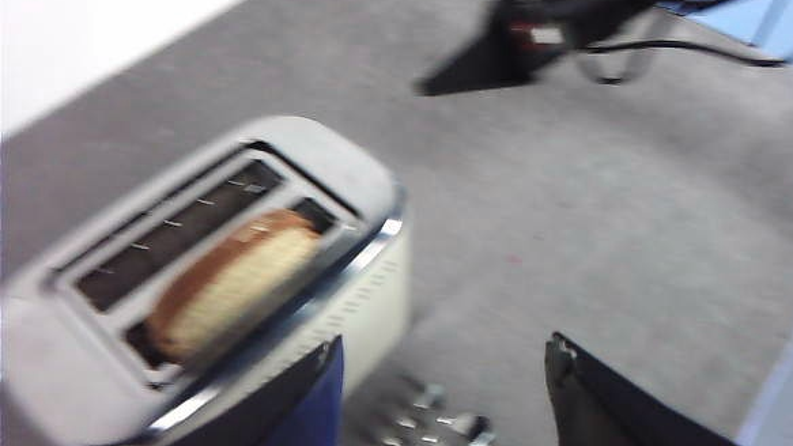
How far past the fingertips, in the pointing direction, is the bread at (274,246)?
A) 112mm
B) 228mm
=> B
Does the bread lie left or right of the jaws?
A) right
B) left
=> B
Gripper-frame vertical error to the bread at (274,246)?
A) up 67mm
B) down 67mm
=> B
